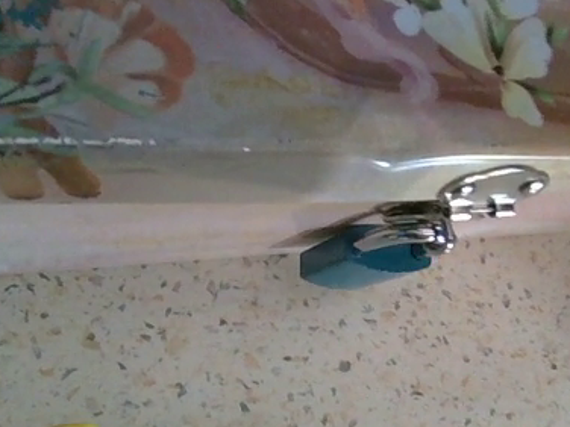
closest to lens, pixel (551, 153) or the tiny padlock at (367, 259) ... pixel (551, 153)
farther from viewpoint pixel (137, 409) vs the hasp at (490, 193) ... pixel (137, 409)
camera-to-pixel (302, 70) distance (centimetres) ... 8.7
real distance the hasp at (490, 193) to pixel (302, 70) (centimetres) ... 4.4
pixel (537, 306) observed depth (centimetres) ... 19.4
